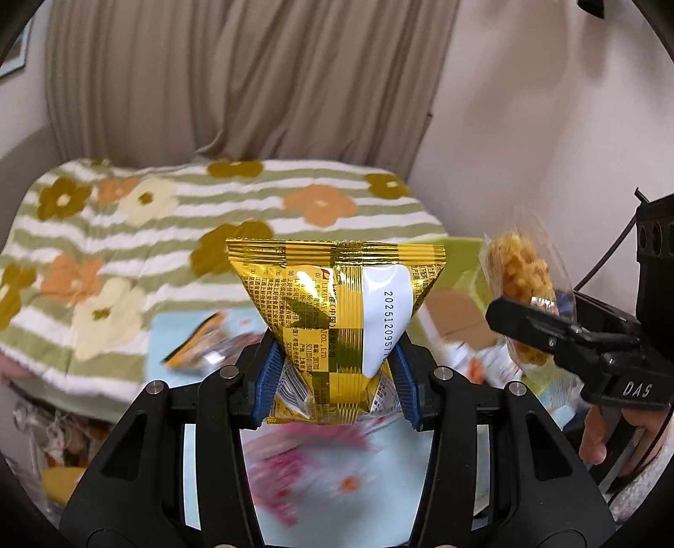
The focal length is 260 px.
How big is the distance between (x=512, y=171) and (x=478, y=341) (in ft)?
2.544

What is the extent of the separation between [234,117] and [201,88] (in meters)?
0.240

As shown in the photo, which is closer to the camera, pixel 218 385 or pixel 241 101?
pixel 218 385

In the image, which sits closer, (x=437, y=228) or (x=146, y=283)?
(x=146, y=283)

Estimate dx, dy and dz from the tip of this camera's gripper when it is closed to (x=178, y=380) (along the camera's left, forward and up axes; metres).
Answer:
(0.231, 0.165, -0.142)

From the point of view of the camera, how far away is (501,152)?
870mm

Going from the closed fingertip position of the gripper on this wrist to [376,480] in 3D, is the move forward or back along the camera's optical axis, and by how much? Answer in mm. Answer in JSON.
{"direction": "forward", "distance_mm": 119}

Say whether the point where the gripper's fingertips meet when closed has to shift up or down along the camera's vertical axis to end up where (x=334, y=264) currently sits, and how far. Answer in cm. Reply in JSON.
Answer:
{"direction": "up", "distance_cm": 3.3}

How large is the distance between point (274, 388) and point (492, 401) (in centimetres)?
7.9

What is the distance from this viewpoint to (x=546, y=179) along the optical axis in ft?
2.261

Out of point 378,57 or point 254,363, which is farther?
point 378,57

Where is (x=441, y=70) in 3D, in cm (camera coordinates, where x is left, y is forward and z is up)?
(-57.6, 106.7, 103.8)

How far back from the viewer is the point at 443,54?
3.266 ft

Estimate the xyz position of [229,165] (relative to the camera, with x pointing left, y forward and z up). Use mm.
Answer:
(501, 1086, 437)

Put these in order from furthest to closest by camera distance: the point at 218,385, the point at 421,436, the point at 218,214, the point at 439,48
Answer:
the point at 439,48 → the point at 218,214 → the point at 421,436 → the point at 218,385

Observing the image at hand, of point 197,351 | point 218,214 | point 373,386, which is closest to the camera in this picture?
point 373,386

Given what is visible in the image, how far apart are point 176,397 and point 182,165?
4.408ft

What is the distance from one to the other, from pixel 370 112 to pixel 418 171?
44.4 centimetres

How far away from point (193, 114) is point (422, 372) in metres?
1.434

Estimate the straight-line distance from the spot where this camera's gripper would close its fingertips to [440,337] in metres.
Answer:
0.380

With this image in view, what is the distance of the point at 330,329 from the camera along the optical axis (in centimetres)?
9.6

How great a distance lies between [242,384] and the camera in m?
0.077

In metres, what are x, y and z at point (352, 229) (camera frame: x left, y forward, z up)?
(-0.057, 0.947, 0.105)

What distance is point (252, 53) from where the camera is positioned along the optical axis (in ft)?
2.771

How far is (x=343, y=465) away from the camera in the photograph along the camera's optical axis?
0.863 ft

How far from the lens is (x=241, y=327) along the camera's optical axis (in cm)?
39.1

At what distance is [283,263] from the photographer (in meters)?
0.100
